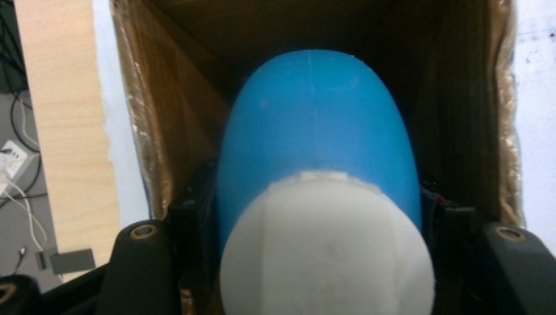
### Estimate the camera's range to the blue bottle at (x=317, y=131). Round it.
about 6cm

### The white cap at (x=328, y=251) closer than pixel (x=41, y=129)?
yes

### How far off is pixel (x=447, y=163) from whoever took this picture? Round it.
about 8cm

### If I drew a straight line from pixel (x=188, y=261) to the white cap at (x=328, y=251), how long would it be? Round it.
about 4cm

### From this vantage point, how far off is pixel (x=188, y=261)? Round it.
about 7cm

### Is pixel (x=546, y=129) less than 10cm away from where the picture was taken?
no

